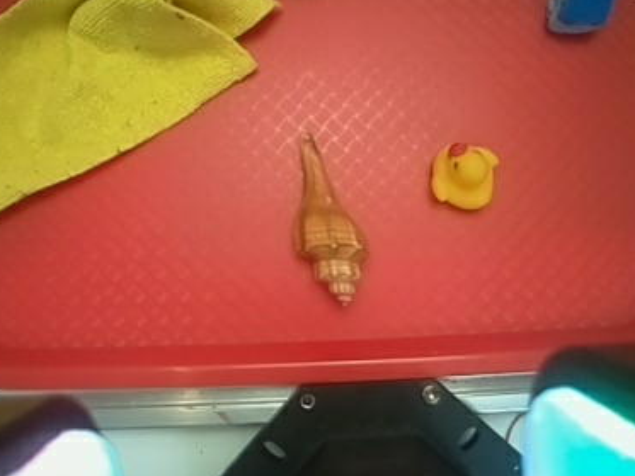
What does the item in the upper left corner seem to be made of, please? It seems to be made of soft, textured fabric.
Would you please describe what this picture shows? A brown spiral seashell, a small yellow rubber duck, a yellow cloth and part of a blue object rest on a red textured surface, with parts of a gripper visible at the bottom edge.
Depth to the spot at 123,28, please. 27 cm
Find the distance between the yellow cloth near 68,89 and the camera. 28 cm
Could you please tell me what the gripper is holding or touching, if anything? Nothing; it appears empty.
